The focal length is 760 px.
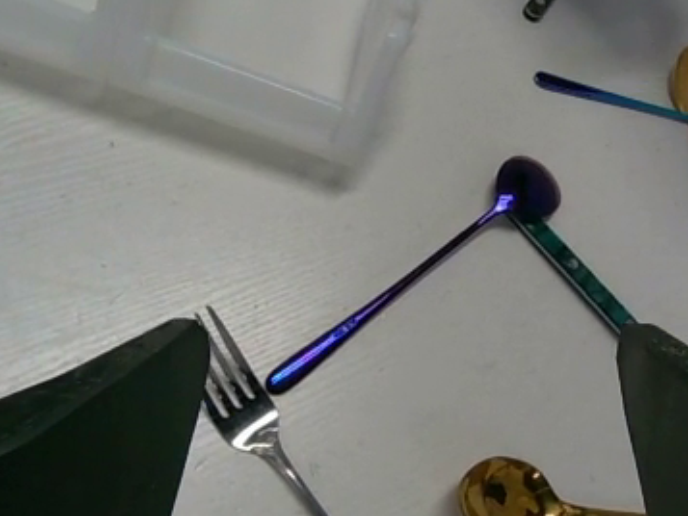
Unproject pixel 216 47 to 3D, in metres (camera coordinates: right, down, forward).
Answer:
(-0.066, -0.111, 0.408)

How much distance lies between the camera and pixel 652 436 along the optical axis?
0.403ft

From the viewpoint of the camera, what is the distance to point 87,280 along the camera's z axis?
0.35m

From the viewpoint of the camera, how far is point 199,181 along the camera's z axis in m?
0.38

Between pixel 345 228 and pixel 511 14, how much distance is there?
0.644ft

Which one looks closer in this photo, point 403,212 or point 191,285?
point 191,285

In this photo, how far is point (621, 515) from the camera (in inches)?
14.52

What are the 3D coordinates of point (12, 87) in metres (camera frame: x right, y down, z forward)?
(-0.154, -0.080, 0.374)

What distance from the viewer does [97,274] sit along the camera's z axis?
35.2 centimetres

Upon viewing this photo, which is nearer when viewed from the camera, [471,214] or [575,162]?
[471,214]

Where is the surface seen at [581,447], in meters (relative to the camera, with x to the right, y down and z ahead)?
(0.123, 0.098, 0.380)

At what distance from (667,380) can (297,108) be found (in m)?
0.28

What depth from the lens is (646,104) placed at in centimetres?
47.6

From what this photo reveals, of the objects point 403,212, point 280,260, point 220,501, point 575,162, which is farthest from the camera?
point 575,162

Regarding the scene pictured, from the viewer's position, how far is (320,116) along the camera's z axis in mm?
366

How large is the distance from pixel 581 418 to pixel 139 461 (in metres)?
0.31

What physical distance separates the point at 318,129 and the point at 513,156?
0.13 meters

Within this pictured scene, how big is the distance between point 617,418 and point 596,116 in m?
0.19

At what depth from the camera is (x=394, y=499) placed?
1.141 feet

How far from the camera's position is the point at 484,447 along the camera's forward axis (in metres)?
0.37

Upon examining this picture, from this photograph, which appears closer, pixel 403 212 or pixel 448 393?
pixel 448 393

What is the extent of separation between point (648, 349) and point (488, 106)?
0.34m

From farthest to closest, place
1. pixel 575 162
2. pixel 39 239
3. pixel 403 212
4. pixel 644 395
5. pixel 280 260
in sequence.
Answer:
pixel 575 162
pixel 403 212
pixel 280 260
pixel 39 239
pixel 644 395
